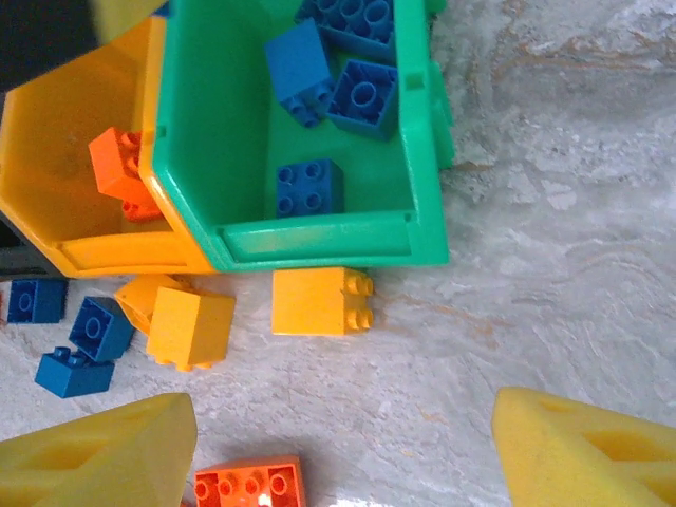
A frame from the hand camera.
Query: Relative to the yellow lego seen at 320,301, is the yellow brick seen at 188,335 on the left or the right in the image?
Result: left
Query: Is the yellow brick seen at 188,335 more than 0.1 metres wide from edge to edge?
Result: no
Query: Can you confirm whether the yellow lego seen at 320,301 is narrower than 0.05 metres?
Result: yes
